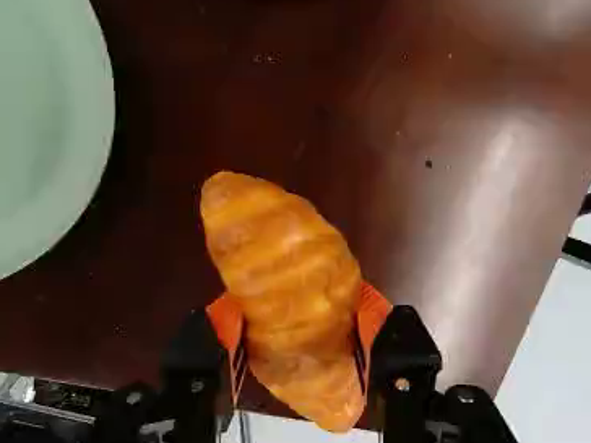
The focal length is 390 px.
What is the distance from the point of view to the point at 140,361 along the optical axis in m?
0.295

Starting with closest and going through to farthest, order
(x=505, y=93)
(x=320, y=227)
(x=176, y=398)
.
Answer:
1. (x=176, y=398)
2. (x=320, y=227)
3. (x=505, y=93)

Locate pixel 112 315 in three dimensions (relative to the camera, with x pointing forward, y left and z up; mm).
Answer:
(284, 134, -69)

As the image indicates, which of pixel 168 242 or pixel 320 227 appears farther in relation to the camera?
pixel 168 242

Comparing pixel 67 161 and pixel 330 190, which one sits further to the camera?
pixel 330 190

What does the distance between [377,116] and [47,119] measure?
0.221 metres

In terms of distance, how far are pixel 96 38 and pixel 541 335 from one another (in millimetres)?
1479

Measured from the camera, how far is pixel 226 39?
0.262m

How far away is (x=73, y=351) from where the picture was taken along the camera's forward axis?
0.284 m

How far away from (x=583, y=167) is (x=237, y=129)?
0.299 m

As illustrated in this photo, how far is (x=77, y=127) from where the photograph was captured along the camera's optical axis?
24.0cm

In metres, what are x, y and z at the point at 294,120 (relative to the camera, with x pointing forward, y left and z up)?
(0.281, 0.001, 0.073)

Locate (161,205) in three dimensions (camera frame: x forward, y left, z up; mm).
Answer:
(275, 95, 12)

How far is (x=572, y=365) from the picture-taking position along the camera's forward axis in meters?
1.330

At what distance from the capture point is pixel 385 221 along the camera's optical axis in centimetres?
31.1

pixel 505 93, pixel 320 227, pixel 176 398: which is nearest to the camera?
pixel 176 398

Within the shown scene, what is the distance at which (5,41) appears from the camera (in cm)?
22.7

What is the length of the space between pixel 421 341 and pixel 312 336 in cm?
4.2

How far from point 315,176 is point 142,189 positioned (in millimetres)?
125

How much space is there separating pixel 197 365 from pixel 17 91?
0.704ft

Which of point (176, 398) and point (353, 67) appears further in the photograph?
point (353, 67)

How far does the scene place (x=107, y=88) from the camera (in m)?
0.236

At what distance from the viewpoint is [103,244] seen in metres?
0.273
